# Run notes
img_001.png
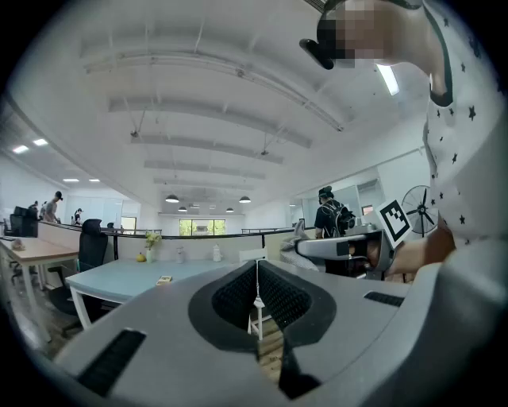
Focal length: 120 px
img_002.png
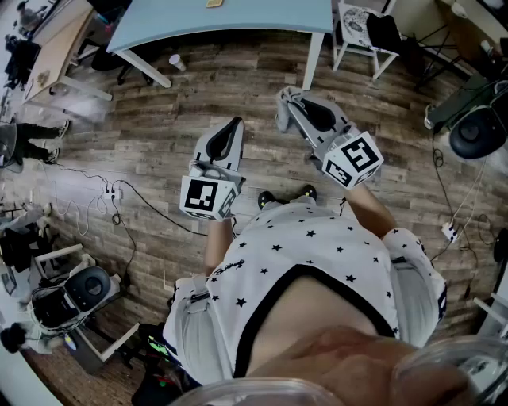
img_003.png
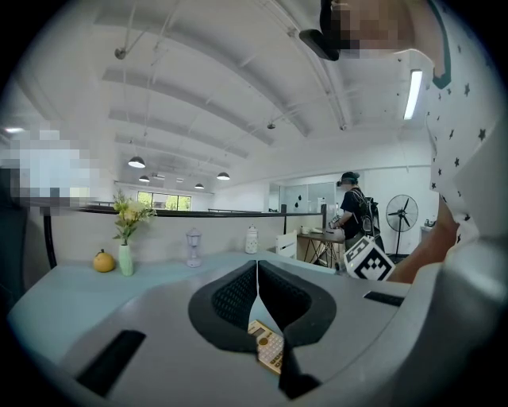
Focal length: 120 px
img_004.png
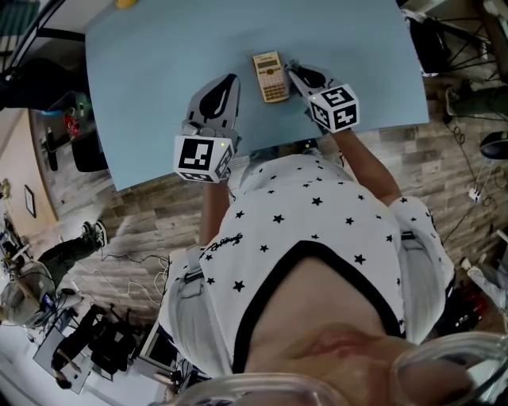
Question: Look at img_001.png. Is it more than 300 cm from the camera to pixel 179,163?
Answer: Yes

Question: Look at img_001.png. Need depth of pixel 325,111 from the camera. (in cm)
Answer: 204 cm

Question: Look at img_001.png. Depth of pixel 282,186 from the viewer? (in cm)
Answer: 505 cm

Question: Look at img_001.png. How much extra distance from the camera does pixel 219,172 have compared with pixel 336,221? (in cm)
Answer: 396 cm

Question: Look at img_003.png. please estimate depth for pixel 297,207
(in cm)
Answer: 531 cm

